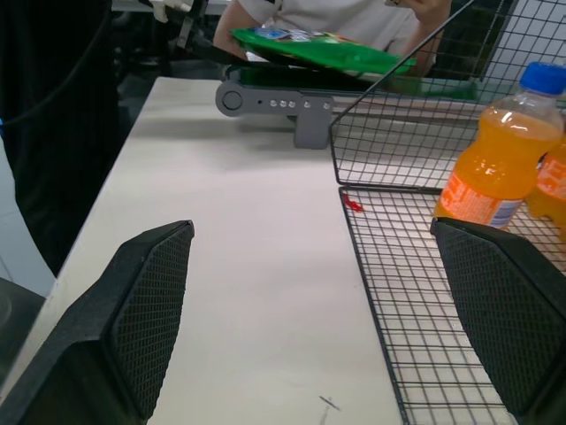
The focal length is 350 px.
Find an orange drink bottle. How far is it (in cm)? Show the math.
Location: (492, 179)
Edges: (479, 130), (538, 161)
Apparent size = sqrt((538 - 479)^2 + (161 - 130)^2) = 67 px
True size ≈ 4.9 cm
Depth = focal length * true size / apparent size = 350 * 4.9 / 67 = 25.6 cm
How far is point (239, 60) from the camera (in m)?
0.471
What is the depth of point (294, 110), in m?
0.421
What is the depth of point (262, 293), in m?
0.257
